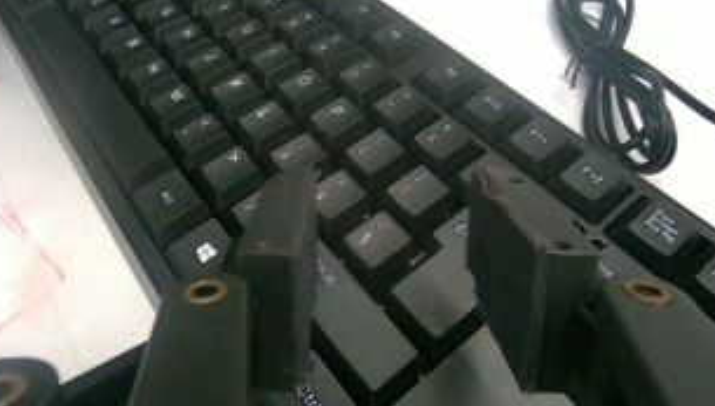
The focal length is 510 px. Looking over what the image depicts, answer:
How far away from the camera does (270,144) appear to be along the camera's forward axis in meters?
0.160

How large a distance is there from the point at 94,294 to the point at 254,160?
0.205ft

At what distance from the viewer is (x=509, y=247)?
0.081 meters

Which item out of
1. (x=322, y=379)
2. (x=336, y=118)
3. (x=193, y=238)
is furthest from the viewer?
(x=336, y=118)

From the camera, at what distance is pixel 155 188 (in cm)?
15.1

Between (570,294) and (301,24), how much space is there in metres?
0.151

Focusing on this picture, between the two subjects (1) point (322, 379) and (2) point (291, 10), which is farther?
(2) point (291, 10)

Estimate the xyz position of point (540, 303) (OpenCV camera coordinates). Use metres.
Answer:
(0.026, 0.014, 0.073)

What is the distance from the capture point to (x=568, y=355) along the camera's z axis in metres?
0.076

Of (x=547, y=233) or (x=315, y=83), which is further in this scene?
(x=315, y=83)

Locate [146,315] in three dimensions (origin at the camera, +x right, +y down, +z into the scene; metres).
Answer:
(-0.062, 0.033, 0.149)

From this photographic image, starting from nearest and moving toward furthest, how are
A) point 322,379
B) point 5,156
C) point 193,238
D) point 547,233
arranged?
point 547,233 < point 322,379 < point 193,238 < point 5,156

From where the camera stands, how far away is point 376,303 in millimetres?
133

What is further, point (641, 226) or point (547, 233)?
point (641, 226)

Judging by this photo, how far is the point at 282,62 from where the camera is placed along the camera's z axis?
0.178 metres

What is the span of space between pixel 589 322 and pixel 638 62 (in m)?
0.147

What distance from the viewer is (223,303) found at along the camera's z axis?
2.63 inches

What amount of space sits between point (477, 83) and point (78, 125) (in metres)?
0.138

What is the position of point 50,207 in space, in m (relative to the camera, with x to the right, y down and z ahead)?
(-0.105, 0.002, 0.172)

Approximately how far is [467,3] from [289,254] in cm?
19.8

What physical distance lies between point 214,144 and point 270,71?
35 millimetres

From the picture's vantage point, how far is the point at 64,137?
0.623ft

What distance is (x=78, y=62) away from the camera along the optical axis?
0.618 feet
